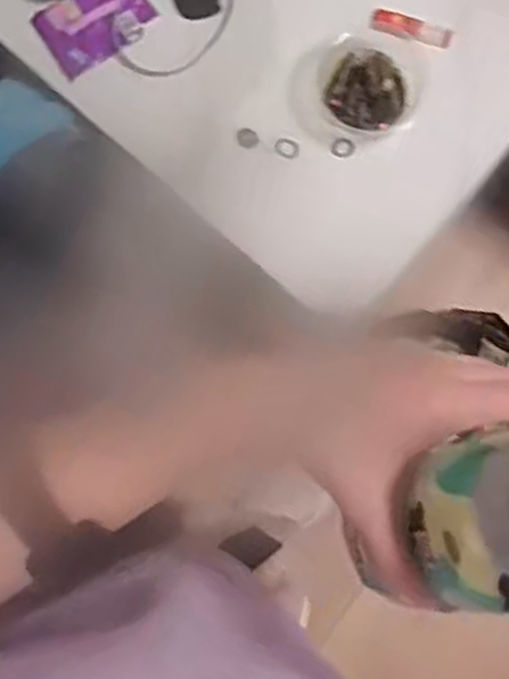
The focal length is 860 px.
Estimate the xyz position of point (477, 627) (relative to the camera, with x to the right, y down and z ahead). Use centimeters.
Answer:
(31.2, 39.0, 127.6)

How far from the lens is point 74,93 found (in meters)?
0.83

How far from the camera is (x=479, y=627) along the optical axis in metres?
1.27

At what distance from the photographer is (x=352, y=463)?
1.269 feet

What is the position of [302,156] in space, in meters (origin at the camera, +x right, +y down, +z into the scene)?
(0.046, -0.178, 0.821)

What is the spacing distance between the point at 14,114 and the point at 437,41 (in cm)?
42.8

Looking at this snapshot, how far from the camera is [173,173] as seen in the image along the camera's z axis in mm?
818

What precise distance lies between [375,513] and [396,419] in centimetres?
4.0

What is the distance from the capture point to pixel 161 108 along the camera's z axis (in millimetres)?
832

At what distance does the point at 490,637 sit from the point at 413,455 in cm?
99.6

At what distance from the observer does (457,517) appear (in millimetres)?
346

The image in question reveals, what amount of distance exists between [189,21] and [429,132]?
0.27 metres

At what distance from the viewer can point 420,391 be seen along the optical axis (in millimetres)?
378

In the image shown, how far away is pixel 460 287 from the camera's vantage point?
53.95 inches

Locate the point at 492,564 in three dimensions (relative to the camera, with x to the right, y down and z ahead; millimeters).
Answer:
(90, 83, 343)

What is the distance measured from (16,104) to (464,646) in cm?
94.0

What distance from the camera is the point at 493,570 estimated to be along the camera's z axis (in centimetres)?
34.3

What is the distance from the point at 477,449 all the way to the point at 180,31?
62.6 centimetres
